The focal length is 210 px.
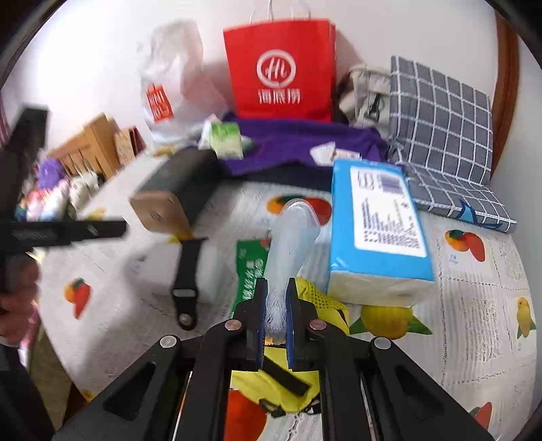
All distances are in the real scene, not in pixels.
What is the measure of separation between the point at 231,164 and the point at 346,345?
0.29 metres

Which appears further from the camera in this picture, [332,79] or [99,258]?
[332,79]

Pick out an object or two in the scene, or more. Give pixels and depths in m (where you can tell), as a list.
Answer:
- black watch strap (186, 281): 0.166 m
- fruit-print tablecloth (474, 305)
- white mesh drawstring pouch (291, 244)
- green printed sachet (249, 271): 0.198 m
- blue tissue pack (379, 231): 0.154 m

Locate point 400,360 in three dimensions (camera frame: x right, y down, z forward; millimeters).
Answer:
(42, 43, 51)

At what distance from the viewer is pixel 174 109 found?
1.254 feet

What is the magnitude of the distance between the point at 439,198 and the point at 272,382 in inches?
11.86

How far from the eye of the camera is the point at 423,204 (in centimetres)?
23.3

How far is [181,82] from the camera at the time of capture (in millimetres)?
333

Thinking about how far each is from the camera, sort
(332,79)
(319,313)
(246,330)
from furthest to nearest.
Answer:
(332,79)
(319,313)
(246,330)

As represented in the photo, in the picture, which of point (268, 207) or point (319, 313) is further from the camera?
point (268, 207)

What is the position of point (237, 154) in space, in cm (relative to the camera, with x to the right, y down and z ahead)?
(-6.3, -12.5, 32.4)

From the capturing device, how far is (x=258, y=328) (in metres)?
0.07

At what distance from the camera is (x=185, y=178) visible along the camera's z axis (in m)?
0.23

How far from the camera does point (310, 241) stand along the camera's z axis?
0.539 feet

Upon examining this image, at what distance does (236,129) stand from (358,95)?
0.26 m

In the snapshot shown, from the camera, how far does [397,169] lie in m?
0.21

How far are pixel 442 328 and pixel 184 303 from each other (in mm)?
244

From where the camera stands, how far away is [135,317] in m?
0.17
